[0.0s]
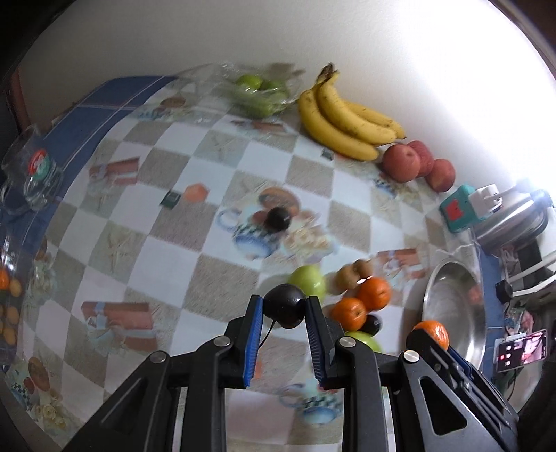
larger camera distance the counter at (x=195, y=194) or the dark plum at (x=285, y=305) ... the counter
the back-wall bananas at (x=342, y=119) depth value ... 29 cm
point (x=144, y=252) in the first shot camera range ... 20 cm
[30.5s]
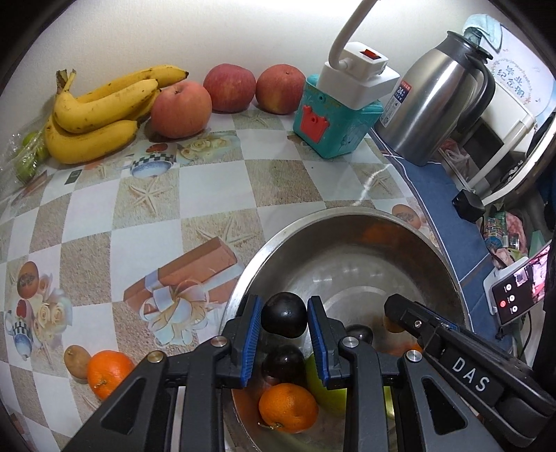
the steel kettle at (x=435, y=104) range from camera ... 22 cm
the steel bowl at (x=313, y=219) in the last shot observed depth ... 15 cm
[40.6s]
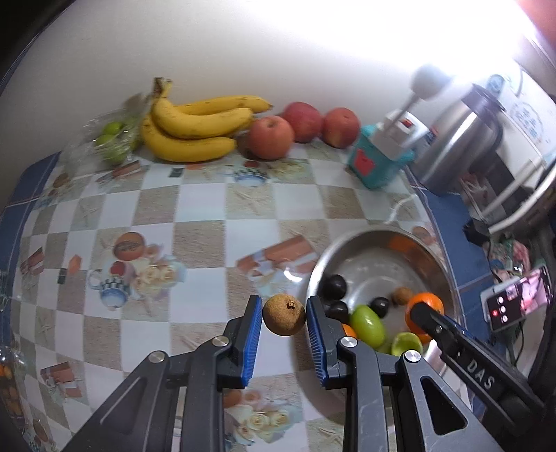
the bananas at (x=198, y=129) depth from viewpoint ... 26 cm
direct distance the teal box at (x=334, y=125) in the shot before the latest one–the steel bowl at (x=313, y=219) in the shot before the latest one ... 12 cm
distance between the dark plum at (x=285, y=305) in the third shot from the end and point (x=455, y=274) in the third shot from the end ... 35 cm
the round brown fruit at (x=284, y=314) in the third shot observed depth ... 11 cm
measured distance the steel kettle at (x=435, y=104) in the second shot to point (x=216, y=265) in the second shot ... 38 cm
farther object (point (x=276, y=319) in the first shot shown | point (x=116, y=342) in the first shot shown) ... point (x=116, y=342) in the first shot shown
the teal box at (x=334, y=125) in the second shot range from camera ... 20 cm
